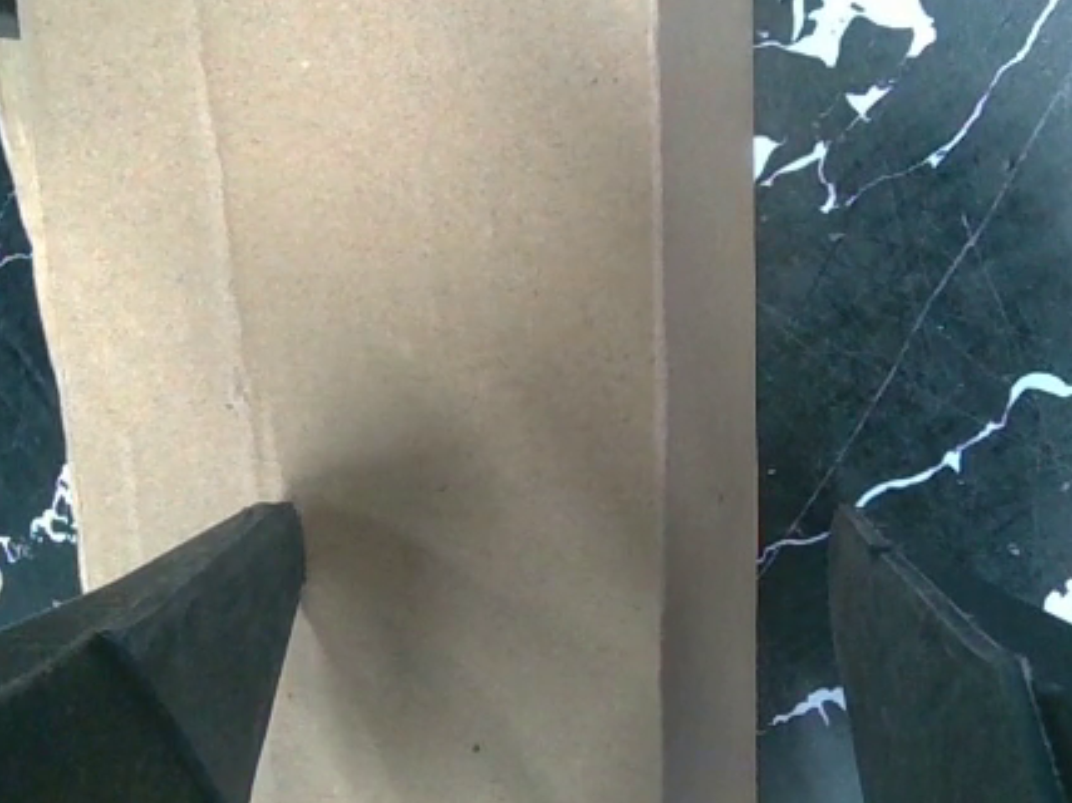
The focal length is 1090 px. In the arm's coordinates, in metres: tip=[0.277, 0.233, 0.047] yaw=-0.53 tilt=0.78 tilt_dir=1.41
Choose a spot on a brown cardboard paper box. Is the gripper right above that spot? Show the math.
Brown cardboard paper box: pixel (375, 89)
Where the gripper would land: (559, 528)
Offset right in the picture ≈ -0.016 m
Offset up in the picture ≈ 0.058 m
Picture right, in the arm's axes = (cos(yaw), sin(yaw)) = (cos(-0.53), sin(-0.53)) = (0.863, -0.506)
Picture up, in the arm's axes = (-sin(yaw), cos(yaw)) = (0.506, 0.863)
Move = offset right × picture right + offset up × picture up = -0.016 × (0.863, -0.506) + 0.058 × (0.506, 0.863) = (0.016, 0.058) m
New position = tip + move = (0.277, 0.233) + (0.016, 0.058) = (0.293, 0.291) m
Length of the move = √(0.016² + 0.058²) = 0.060 m
Lined up (within 0.02 m)? 0.060 ≥ 0.02, so no
